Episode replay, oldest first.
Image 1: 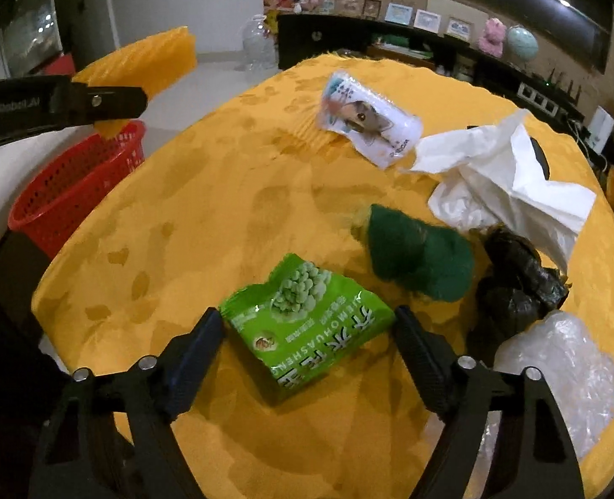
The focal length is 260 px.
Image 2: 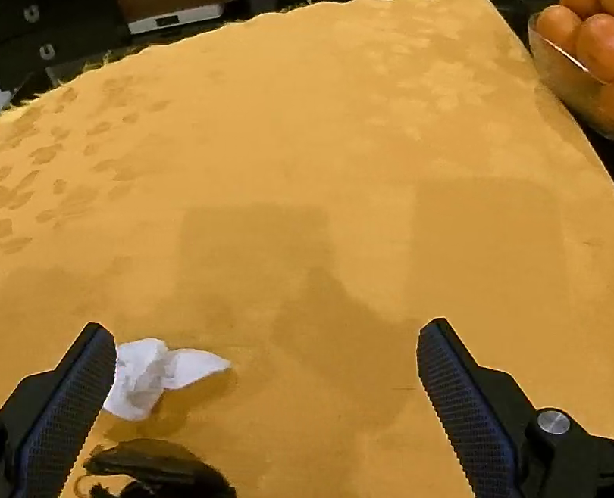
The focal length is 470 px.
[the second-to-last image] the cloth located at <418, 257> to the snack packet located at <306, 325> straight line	58 mm
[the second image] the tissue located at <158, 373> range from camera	218 mm
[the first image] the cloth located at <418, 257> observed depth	110 mm
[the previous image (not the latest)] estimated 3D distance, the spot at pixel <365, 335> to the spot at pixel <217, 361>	68 mm
